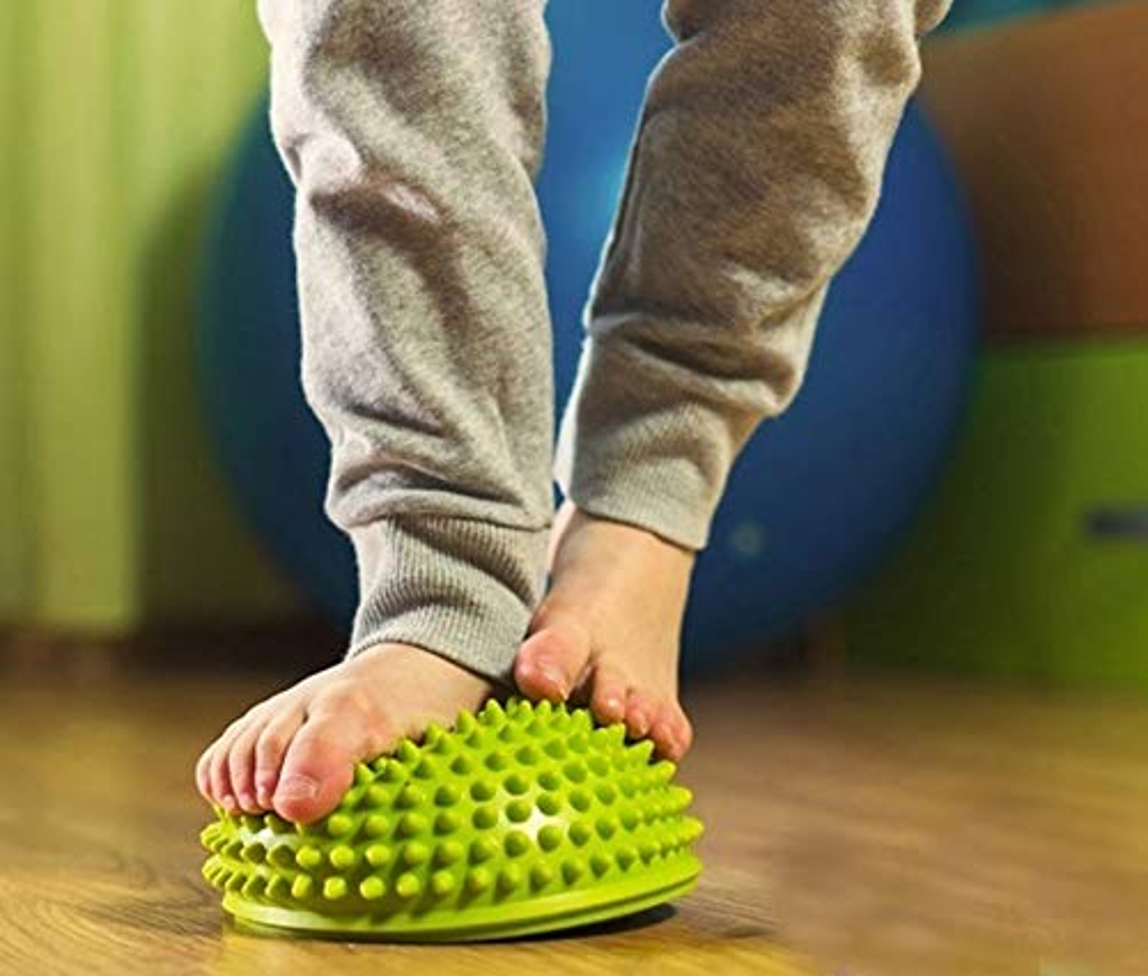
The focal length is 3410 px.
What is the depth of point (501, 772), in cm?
110.9
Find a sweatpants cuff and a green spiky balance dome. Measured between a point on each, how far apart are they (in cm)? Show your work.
Sweatpants cuff: pixel (448, 589), depth ≈ 116.3 cm
Green spiky balance dome: pixel (469, 837), depth ≈ 109.2 cm
Offset across the image ≈ 7.8 cm
Depth offset = 116.3 − 109.2 = 7.1 cm
Distance = √(offset across the image² + depth offset²) = √(7.8² + 7.1²) = 10.5 cm
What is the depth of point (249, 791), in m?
1.122
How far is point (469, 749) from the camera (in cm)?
111.9
